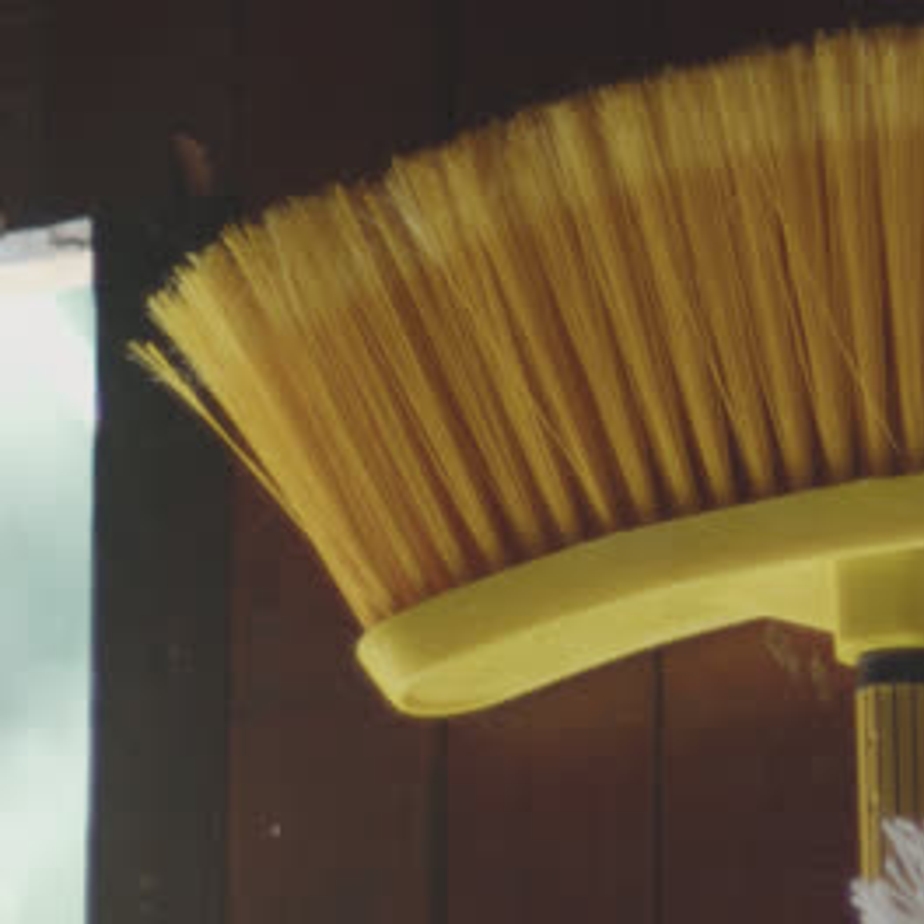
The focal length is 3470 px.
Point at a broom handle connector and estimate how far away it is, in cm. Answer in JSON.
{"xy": [897, 747], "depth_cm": 89.3}
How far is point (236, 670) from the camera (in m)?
1.06
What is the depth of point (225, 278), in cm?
95.9
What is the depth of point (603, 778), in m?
1.01
